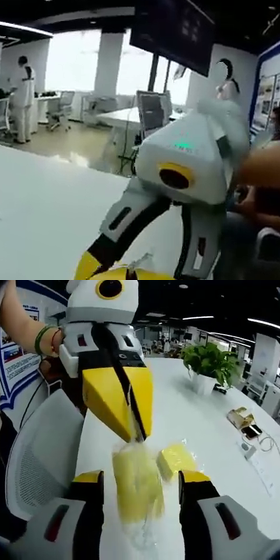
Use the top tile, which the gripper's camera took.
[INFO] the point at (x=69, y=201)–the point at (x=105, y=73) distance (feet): 15.7
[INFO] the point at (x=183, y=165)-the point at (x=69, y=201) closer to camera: point at (x=183, y=165)
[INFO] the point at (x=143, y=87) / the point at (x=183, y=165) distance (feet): 15.9
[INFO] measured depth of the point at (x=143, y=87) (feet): 15.8
